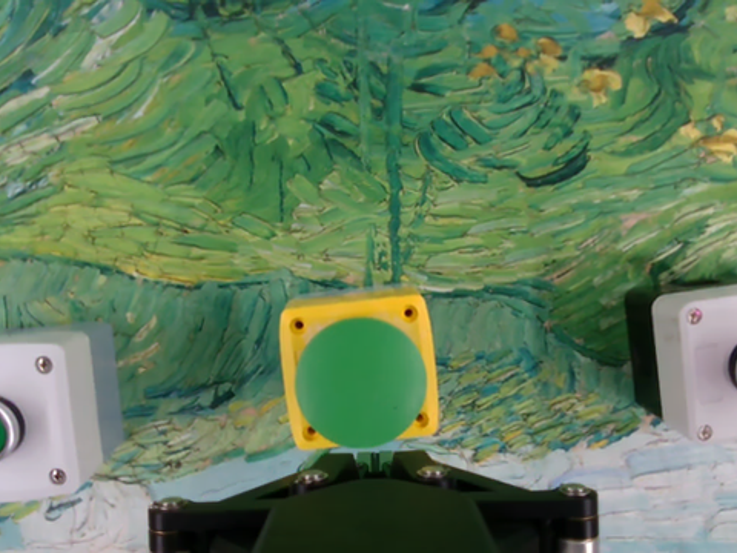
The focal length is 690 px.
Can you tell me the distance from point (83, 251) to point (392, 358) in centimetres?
19.1

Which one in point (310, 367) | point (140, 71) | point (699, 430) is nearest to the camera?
point (310, 367)

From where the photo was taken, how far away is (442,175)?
0.393 meters

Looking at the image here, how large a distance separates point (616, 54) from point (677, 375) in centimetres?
18.0

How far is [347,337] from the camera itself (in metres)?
0.314

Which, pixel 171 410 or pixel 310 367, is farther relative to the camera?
pixel 171 410

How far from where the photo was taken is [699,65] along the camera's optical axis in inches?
15.43

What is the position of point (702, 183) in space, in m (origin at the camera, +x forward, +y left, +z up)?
(0.398, -0.192, 0.053)

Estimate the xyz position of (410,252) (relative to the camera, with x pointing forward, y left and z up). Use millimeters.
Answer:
(396, -24, 14)

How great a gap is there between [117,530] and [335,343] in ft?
0.643

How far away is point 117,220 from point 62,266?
0.040m

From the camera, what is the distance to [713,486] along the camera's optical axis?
0.414 meters

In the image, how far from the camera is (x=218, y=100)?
38.4cm

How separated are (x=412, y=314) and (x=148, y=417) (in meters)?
0.171

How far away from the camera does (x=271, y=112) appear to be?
385 millimetres

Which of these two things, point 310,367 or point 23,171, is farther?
point 23,171

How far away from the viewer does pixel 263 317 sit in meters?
0.396

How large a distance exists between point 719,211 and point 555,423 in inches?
6.10

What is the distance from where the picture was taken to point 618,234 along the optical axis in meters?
0.399

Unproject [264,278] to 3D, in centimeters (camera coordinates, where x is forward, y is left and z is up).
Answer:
(39.4, 5.9, -0.1)

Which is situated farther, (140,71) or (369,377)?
(140,71)

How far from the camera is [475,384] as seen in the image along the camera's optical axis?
0.404m

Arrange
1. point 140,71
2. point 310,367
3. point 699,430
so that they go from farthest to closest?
point 140,71, point 699,430, point 310,367
